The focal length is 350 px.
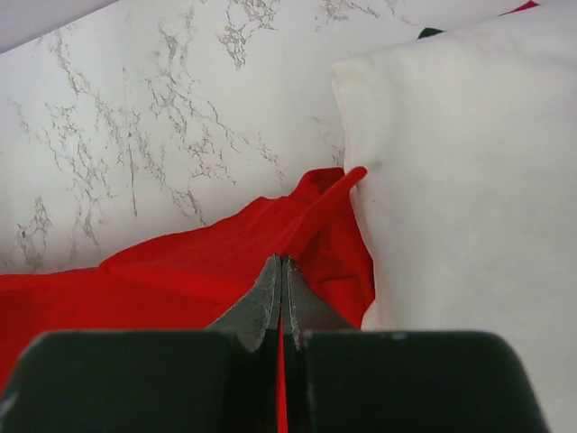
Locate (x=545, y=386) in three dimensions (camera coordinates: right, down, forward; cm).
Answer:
(9.6, 6.3, 13.0)

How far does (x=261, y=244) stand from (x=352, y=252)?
0.074m

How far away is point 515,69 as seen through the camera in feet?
0.501

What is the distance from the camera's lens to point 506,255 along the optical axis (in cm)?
14.3

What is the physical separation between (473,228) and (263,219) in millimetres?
181

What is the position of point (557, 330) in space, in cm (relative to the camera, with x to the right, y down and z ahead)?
(10.2, 4.3, 13.1)

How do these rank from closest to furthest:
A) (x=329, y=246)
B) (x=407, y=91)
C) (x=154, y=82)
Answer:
(x=407, y=91), (x=329, y=246), (x=154, y=82)

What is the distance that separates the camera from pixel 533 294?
13.6 centimetres

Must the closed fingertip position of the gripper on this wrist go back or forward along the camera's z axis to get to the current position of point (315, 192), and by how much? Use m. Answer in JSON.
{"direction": "forward", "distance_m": 0.127}

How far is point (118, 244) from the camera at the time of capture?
0.402m

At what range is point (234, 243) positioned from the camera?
30.3cm

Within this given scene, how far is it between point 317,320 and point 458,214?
0.330 ft

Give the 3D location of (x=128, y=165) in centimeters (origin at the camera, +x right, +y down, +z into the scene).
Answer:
(-18.3, -6.0, 40.6)

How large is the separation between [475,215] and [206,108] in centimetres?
30.5

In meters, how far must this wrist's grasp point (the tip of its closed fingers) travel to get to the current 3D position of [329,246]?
0.149

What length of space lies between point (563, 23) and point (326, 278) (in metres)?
0.214

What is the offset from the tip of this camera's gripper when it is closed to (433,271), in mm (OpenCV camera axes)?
(66, 3, 4)

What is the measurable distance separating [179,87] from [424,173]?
12.52 inches

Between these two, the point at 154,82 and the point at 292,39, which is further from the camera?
the point at 154,82

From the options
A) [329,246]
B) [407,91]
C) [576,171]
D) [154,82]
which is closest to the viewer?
[576,171]

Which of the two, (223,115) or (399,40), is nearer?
(399,40)

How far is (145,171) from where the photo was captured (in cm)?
39.7

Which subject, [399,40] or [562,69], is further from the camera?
[399,40]

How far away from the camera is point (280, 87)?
35.0 cm

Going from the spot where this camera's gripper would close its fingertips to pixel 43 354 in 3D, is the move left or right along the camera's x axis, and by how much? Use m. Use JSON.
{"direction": "left", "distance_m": 0.021}

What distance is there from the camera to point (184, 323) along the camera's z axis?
0.309 metres

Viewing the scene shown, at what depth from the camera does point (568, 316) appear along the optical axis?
0.131 metres
